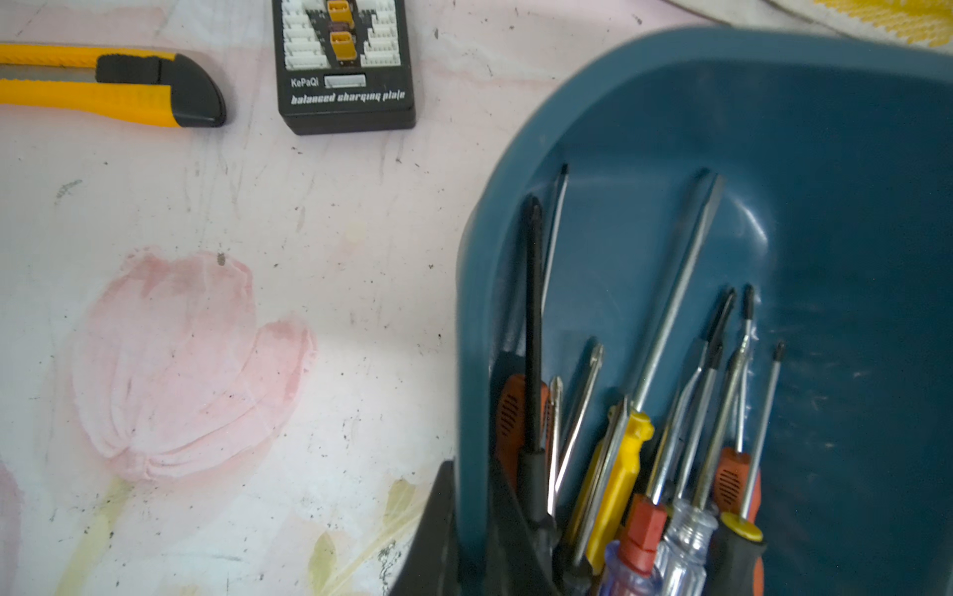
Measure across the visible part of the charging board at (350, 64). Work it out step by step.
Physical size ≈ 6.9 cm
Endpoints: (275, 68), (410, 61)
Apparent size = √((410 - 275)² + (68 - 61)²) = 135 px
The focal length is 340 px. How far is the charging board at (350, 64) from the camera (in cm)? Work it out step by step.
Distance from the camera = focal length × physical size / apparent size = 340 × 6.9 / 135 = 17.4 cm
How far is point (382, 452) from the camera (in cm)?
17.4
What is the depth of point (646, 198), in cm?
14.1
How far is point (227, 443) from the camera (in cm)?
16.8
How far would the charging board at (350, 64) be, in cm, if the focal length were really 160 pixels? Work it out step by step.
Distance from the camera = focal length × physical size / apparent size = 160 × 6.9 / 135 = 8.2 cm
